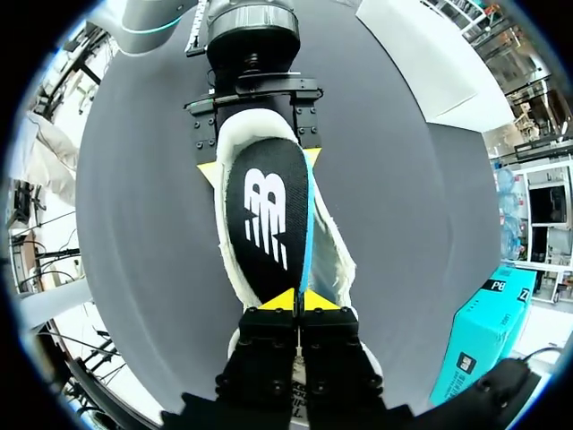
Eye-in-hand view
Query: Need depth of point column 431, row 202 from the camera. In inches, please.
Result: 9.8 inches
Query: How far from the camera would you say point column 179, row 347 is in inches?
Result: 7.1 inches
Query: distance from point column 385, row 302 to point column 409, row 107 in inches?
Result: 12.8 inches
